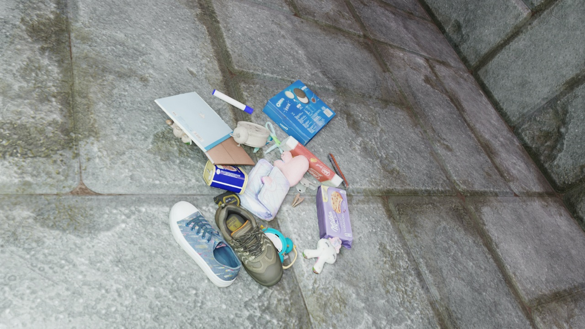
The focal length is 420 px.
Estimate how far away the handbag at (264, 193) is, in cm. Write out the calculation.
Edge pixels: (277, 167), (253, 214)
True size ≈ 14.9 cm
Size in pixels = √((277 − 253)² + (214 − 167)²) = 53 px
Depth = focal length × true size / size in pixels = 420 × 14.9 / 53 = 118.1 cm
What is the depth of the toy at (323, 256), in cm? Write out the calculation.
Edge pixels: (306, 258), (338, 237)
True size ≈ 10.7 cm
Size in pixels = √((338 − 306)² + (258 − 237)²) = 38 px
Depth = focal length × true size / size in pixels = 420 × 10.7 / 38 = 118.3 cm
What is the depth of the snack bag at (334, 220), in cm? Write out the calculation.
Edge pixels: (338, 188), (345, 247)
True size ≈ 18.1 cm
Size in pixels = √((345 − 338)² + (247 − 188)²) = 59 px
Depth = focal length × true size / size in pixels = 420 × 18.1 / 59 = 128.8 cm
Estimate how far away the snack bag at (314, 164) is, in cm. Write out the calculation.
Edge pixels: (283, 139), (338, 186)
True size ≈ 23.1 cm
Size in pixels = √((338 − 283)² + (186 − 139)²) = 72 px
Depth = focal length × true size / size in pixels = 420 × 23.1 / 72 = 134.8 cm
